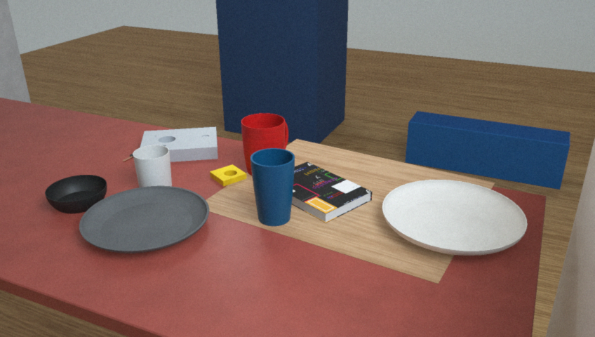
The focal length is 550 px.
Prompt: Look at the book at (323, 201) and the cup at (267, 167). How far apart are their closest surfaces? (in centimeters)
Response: about 2.7 cm

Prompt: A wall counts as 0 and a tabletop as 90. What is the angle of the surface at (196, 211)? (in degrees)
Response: about 64 degrees

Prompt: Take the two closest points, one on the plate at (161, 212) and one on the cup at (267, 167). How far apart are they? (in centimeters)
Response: about 9.1 cm

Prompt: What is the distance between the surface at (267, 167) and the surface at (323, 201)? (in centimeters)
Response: about 16.6 cm

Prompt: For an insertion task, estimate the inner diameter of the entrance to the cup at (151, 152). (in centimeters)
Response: about 7.3 cm

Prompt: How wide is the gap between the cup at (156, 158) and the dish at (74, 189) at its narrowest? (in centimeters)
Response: about 6.4 cm

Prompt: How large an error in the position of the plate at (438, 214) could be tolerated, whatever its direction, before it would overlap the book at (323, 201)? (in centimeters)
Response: about 4.0 cm

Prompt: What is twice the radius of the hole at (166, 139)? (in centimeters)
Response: about 4.2 cm

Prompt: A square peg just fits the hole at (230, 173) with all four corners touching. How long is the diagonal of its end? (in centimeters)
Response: about 3.0 cm

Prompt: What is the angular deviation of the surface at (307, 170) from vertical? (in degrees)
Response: about 90 degrees

